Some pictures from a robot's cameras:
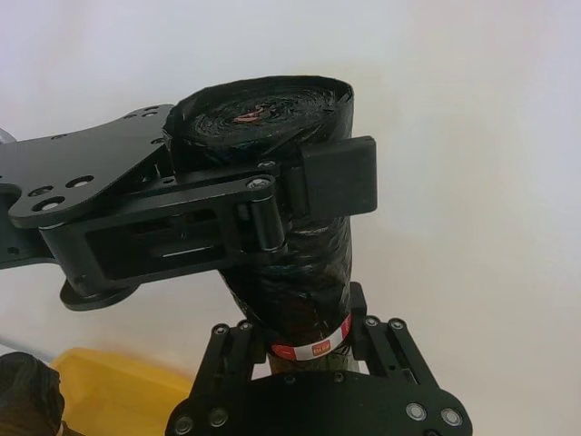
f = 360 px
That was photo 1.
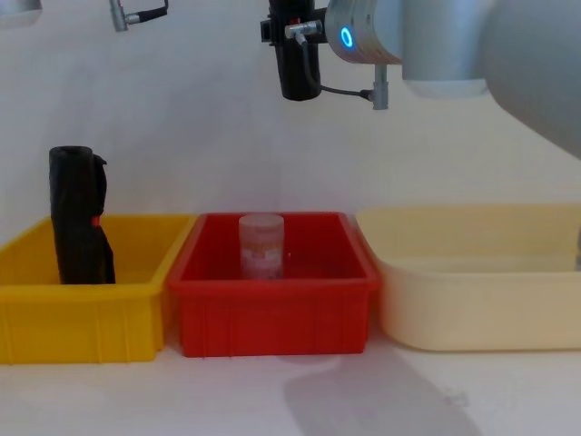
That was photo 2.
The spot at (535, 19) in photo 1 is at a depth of 183mm.
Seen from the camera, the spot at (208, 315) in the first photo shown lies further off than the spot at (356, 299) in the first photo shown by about 192mm.
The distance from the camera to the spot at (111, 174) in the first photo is 83mm.
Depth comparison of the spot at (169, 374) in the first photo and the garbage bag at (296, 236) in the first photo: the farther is the spot at (169, 374) in the first photo.
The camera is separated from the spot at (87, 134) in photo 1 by 113mm.
